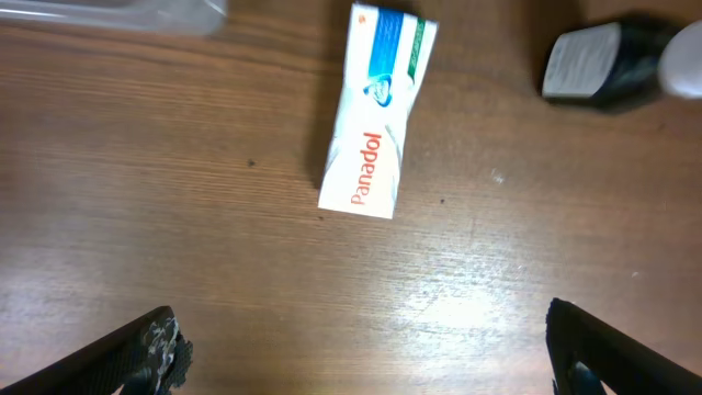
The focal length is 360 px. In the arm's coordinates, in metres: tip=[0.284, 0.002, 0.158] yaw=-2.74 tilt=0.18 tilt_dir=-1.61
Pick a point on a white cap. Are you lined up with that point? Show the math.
White cap: at (684, 63)
Where the gripper would land: (332, 196)
Offset right in the image ≈ 0.140 m
Offset up in the image ≈ 0.073 m
Image right, in the arm's axes = (cos(yaw), sin(yaw)) = (cos(-2.74), sin(-2.74)) = (-0.920, -0.391)
Image up, in the arm's axes = (-sin(yaw), cos(yaw)) = (0.391, -0.920)
Move = offset right * image right + offset up * image up = 0.140 * (-0.920, -0.391) + 0.073 * (0.391, -0.920) = (-0.100, -0.122) m
Goal = tip + move = (0.284, 0.002) + (-0.100, -0.122) = (0.184, -0.120) m
Length of the move = sqrt((-0.100)^2 + (-0.122)^2) = 0.158 m
Lined up (within 0.02 m)? 0.158 >= 0.02, so no
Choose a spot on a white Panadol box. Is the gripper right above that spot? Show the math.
White Panadol box: at (376, 110)
Where the gripper would land: (332, 196)
Offset right in the image ≈ 0.026 m
Offset up in the image ≈ 0.053 m
Image right, in the arm's axes = (cos(yaw), sin(yaw)) = (cos(-2.74), sin(-2.74)) = (-0.920, -0.391)
Image up, in the arm's axes = (-sin(yaw), cos(yaw)) = (0.391, -0.920)
Move = offset right * image right + offset up * image up = 0.026 * (-0.920, -0.391) + 0.053 * (0.391, -0.920) = (-0.003, -0.059) m
Goal = tip + move = (0.284, 0.002) + (-0.003, -0.059) = (0.281, -0.057) m
Length of the move = sqrt((-0.003)^2 + (-0.059)^2) = 0.059 m
Lined up (within 0.02 m)? 0.059 >= 0.02, so no
